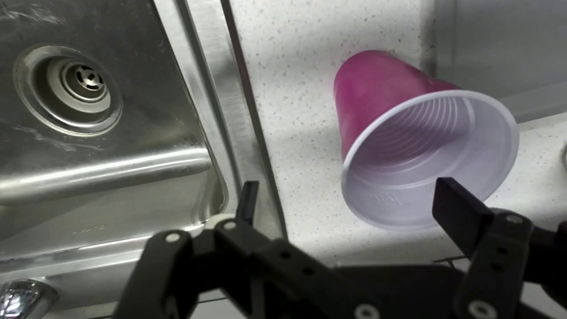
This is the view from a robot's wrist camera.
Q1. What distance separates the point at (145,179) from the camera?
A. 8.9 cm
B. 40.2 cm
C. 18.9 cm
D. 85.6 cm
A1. B

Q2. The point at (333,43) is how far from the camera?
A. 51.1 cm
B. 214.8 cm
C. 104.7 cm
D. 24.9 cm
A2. D

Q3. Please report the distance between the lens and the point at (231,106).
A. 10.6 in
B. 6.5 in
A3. A

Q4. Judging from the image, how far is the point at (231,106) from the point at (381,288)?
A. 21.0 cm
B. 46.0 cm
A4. A

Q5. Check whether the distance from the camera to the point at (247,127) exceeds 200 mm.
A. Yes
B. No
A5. A

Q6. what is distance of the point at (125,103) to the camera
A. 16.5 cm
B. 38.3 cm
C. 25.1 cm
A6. B

